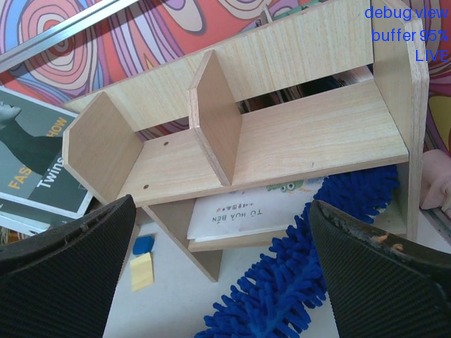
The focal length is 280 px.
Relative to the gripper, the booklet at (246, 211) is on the right.
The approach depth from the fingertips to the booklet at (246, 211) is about 15.0 centimetres.
